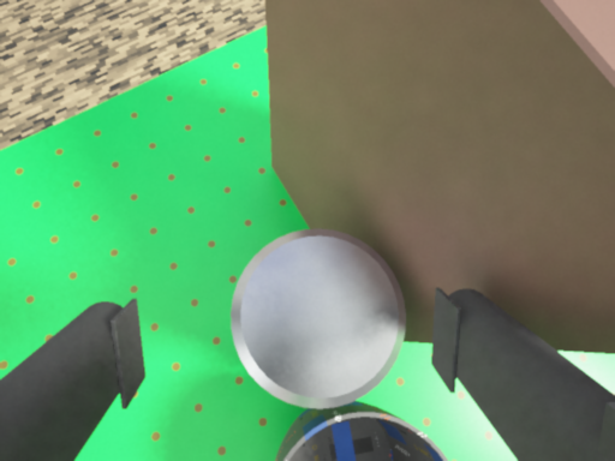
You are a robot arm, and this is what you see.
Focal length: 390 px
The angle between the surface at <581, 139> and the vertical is 0°.
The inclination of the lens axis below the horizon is 74°.
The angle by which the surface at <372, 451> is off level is 0°.
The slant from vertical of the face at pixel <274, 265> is 90°.
